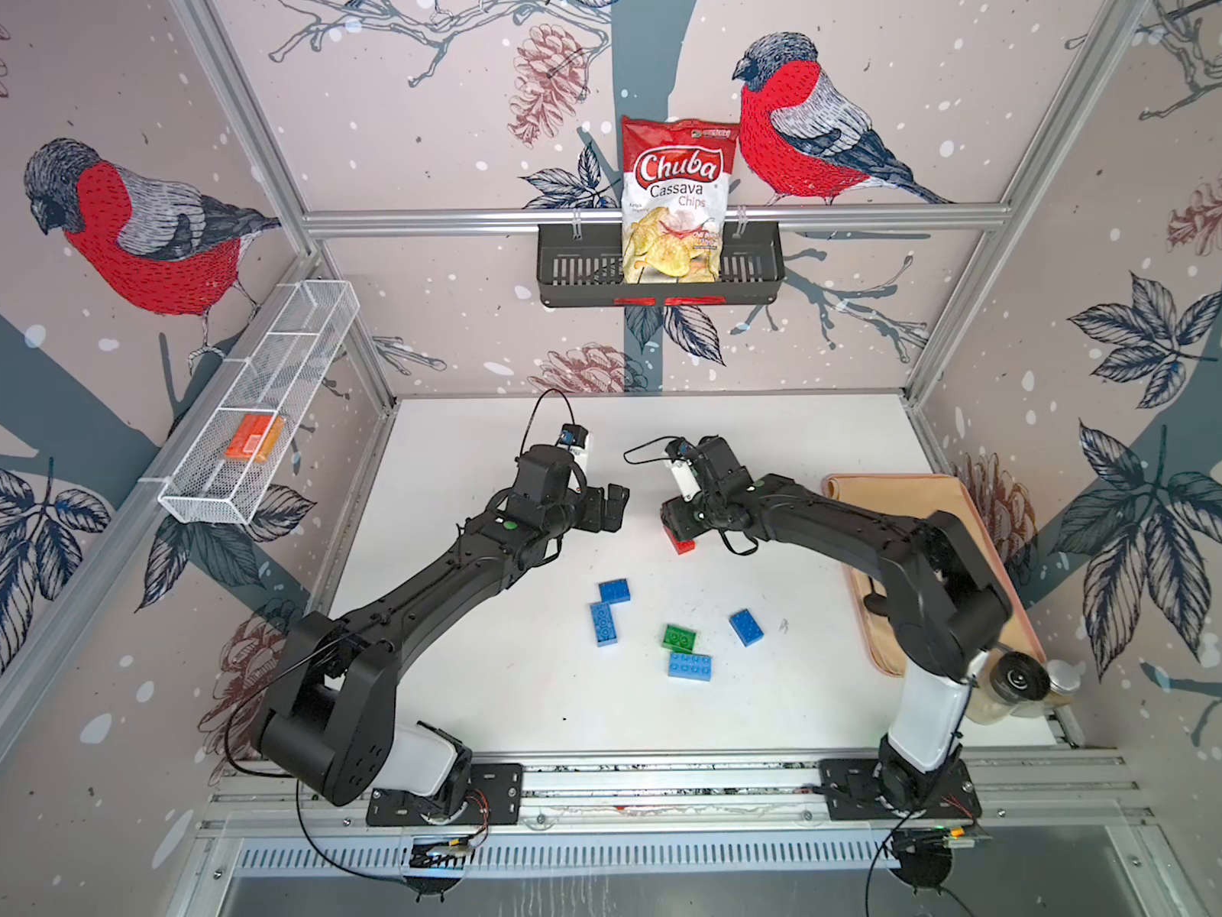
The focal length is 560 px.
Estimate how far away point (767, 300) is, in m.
0.93
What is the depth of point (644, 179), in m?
0.87
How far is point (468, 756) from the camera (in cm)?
68.0
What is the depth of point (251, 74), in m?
0.79
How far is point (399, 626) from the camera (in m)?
0.47
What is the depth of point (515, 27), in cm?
77.0
